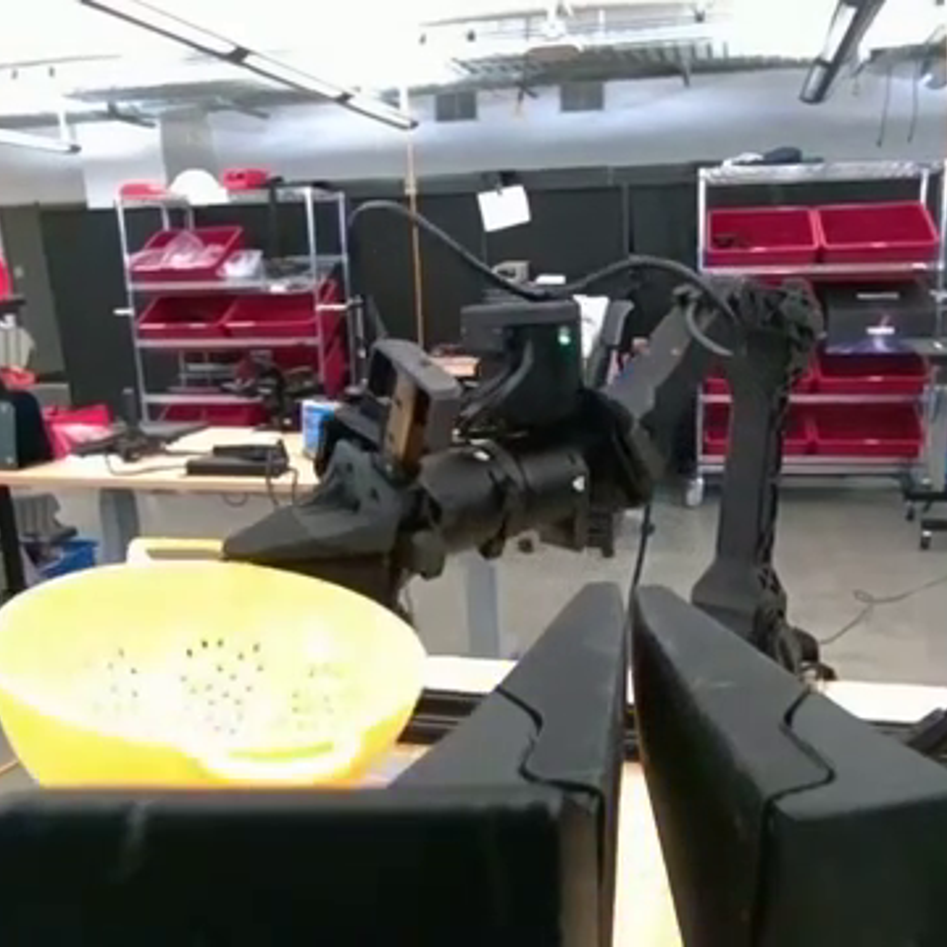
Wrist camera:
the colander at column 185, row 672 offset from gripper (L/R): 0.145 metres left
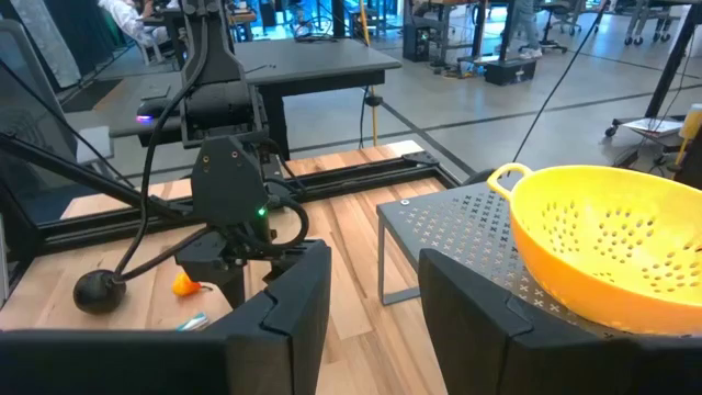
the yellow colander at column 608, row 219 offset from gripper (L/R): 0.211 metres right
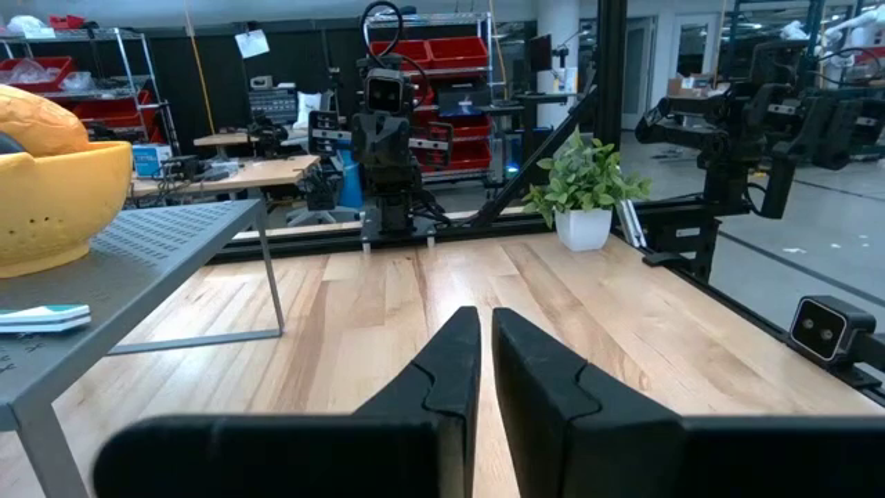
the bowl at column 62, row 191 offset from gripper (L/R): 0.235 metres left
